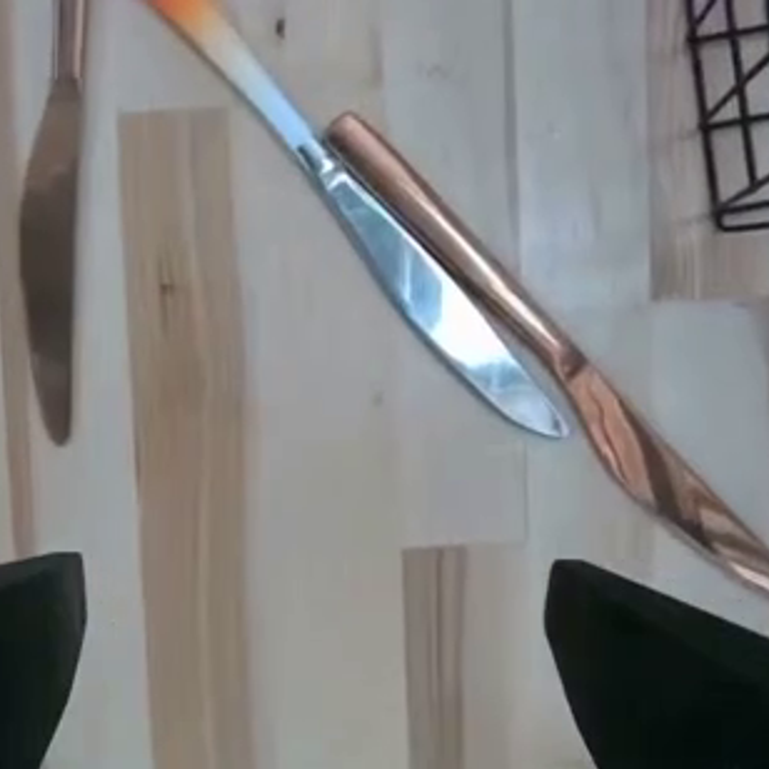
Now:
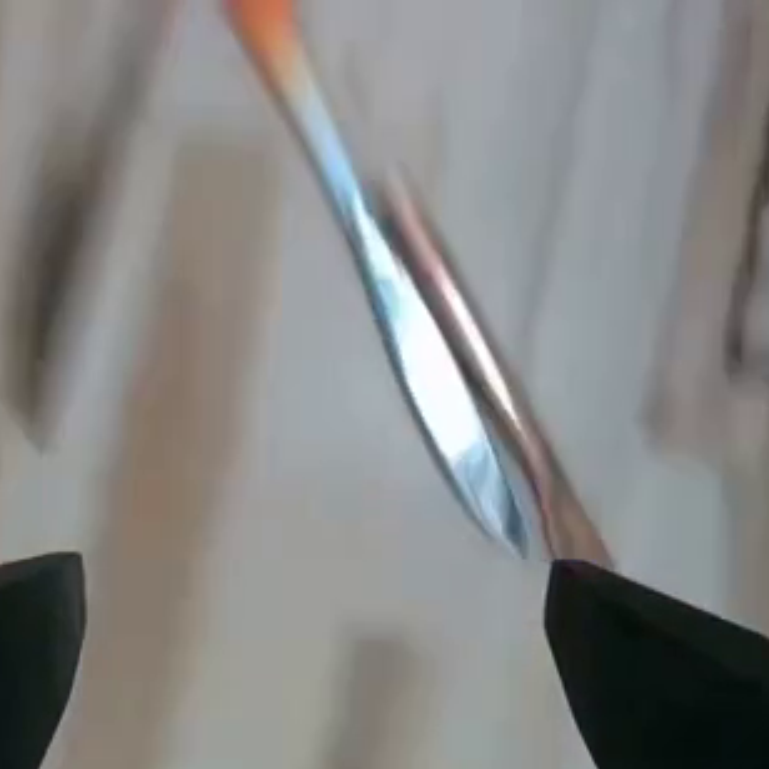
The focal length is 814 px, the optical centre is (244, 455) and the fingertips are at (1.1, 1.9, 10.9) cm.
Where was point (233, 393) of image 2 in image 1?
[238, 355]
